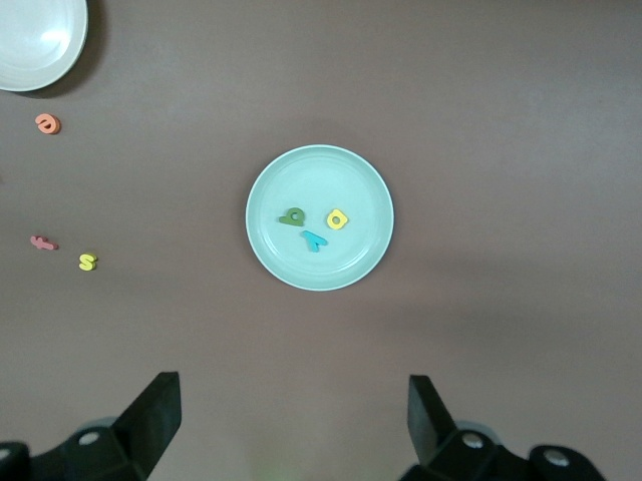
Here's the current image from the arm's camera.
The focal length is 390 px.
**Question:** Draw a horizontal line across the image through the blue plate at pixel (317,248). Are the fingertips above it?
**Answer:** No.

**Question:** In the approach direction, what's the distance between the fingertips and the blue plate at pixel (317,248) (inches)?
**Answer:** 15.3 in ahead.

